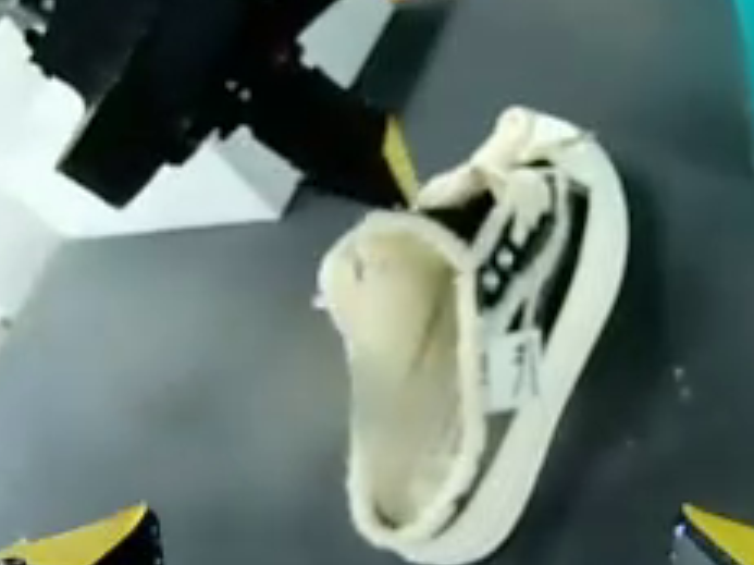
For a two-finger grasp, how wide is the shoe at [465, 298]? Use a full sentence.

Measured across, the shoe at [465, 298] comes to 0.139m.

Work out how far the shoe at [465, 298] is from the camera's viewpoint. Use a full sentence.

Along the camera's viewing axis, the shoe at [465, 298] is 0.291m out.

